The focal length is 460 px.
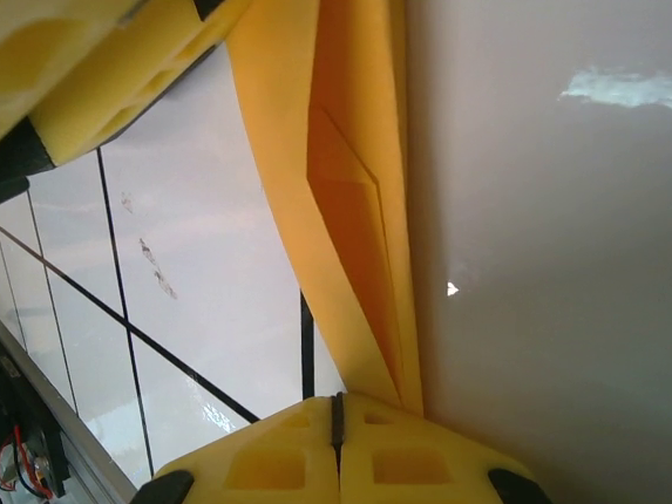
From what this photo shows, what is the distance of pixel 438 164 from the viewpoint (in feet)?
0.231

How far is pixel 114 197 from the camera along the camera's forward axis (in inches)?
6.15

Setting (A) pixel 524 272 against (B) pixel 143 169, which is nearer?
(A) pixel 524 272

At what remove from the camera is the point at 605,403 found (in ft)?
0.204

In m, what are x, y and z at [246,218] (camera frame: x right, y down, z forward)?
(-0.021, -0.008, 0.107)

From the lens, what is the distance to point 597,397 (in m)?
0.063

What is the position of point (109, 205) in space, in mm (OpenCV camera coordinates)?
(-79, -16, 160)

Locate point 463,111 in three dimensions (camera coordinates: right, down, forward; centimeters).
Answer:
(1.8, -2.0, 6.6)

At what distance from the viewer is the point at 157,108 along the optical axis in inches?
4.81

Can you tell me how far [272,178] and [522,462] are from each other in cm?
6.6

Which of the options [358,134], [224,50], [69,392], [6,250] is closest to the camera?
[358,134]

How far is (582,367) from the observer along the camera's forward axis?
0.063 m

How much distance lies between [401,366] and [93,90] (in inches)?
2.85

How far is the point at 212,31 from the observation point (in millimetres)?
81

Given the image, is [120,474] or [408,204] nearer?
[408,204]

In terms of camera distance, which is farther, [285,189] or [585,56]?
[285,189]

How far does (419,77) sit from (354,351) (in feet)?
0.163

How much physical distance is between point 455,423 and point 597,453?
0.074ft

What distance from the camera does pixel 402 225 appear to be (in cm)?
7.4

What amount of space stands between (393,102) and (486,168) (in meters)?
0.017

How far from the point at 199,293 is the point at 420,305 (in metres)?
0.074

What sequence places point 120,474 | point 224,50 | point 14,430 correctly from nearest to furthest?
point 224,50, point 120,474, point 14,430

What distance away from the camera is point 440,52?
0.216ft
